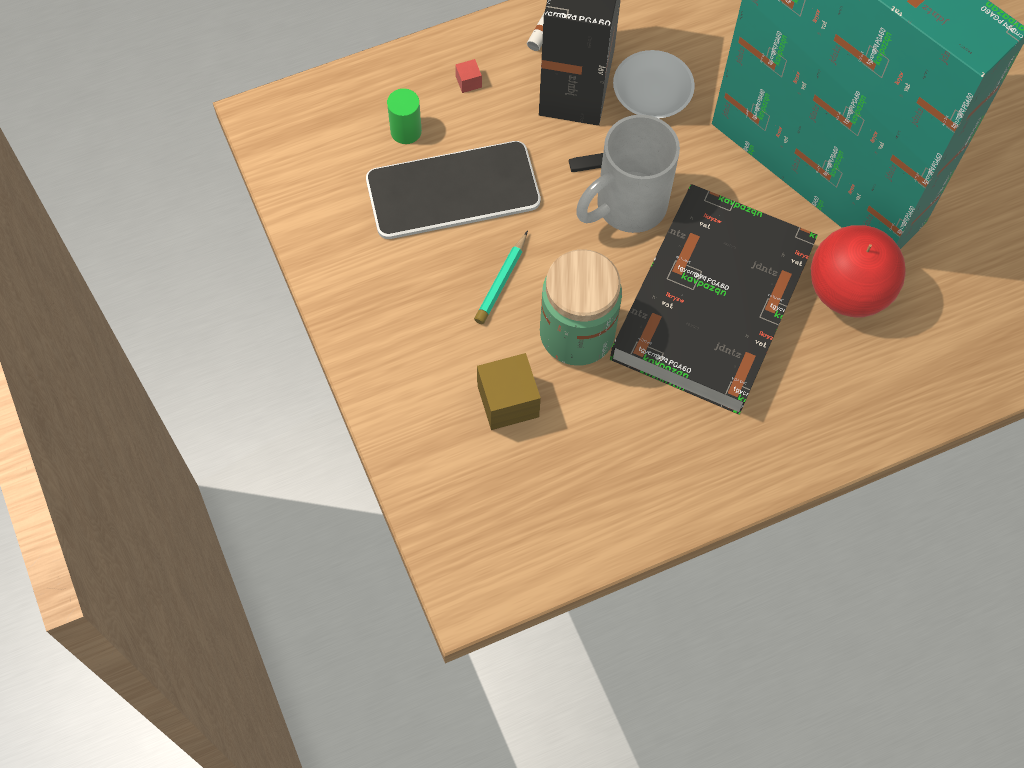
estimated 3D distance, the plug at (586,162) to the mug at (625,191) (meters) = 0.10
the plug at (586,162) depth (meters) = 1.42
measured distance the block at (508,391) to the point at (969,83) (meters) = 0.45
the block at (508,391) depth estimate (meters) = 1.29
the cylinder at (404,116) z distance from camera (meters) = 1.39
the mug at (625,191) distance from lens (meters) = 1.34
